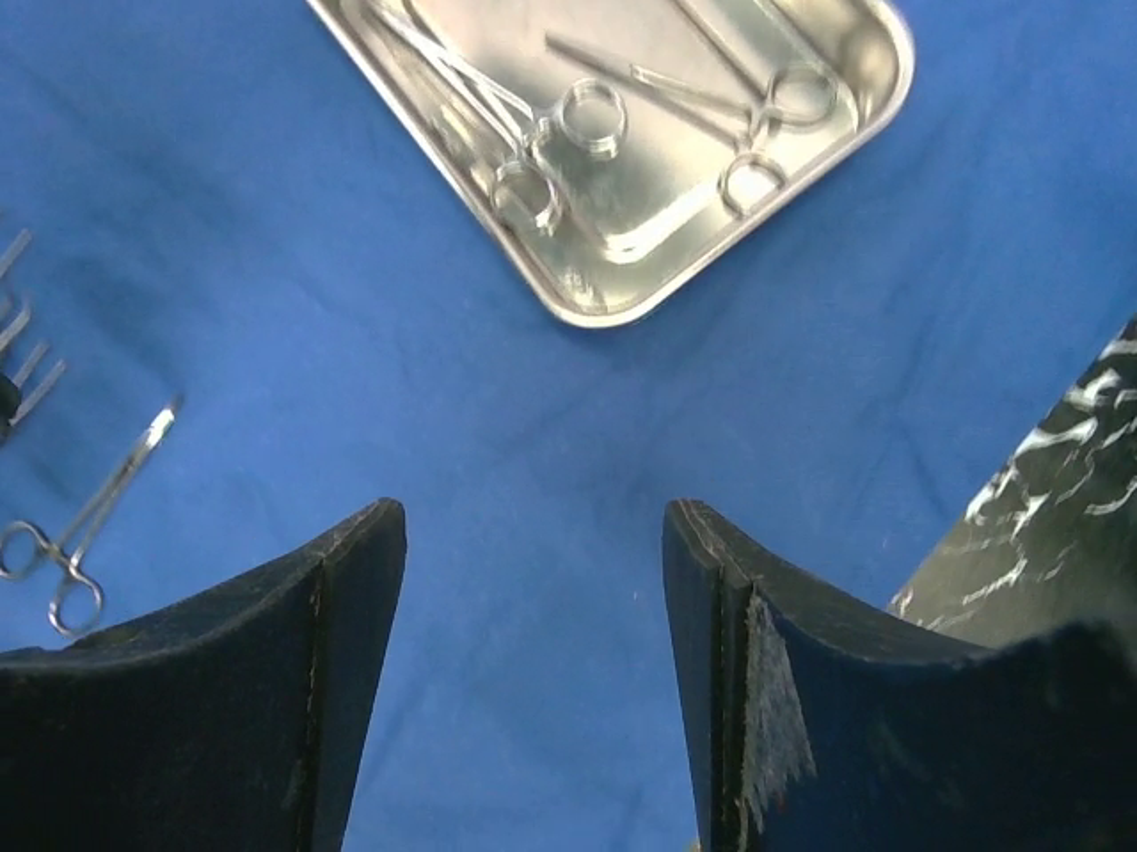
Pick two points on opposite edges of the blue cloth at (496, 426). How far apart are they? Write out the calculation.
Physical span ≈ 44.4 cm
Edge pixels: (27, 426), (1029, 426)
Span in the image = 1029 − 27 = 1002 px
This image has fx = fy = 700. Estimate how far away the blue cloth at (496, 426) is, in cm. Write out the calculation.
Distance = focal length × physical span / span in the image = 700 × 44.4 / 1002 = 31.0 cm
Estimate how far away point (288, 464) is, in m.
0.312
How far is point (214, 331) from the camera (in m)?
0.323
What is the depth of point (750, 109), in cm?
29.1
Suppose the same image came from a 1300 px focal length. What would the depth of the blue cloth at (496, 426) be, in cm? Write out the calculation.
Distance = focal length × physical span / span in the image = 1300 × 44.4 / 1002 = 57.6 cm
